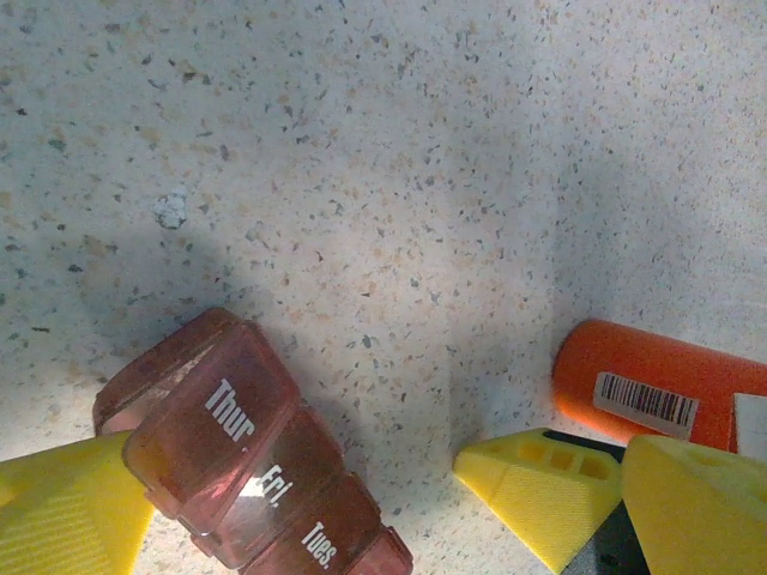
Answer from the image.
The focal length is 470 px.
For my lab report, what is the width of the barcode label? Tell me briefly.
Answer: About 0.016 meters across.
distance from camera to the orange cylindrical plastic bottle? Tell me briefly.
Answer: 0.196 meters or so.
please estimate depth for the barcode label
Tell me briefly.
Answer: About 0.182 meters from the camera.
